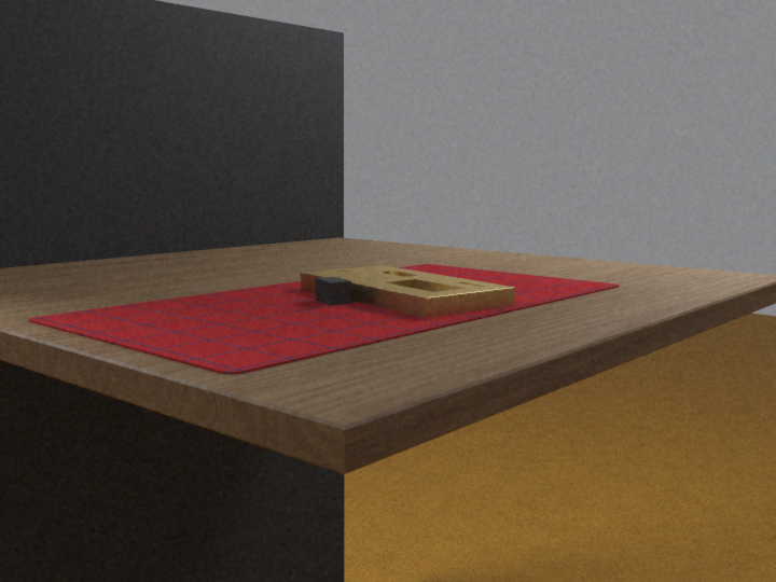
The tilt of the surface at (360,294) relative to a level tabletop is 90°.
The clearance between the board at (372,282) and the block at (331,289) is 0.4 cm.
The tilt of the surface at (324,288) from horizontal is 89°.
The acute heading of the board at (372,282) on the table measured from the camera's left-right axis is 53°.
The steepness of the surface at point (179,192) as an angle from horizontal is 90°.
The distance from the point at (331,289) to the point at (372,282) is 4.8 cm.
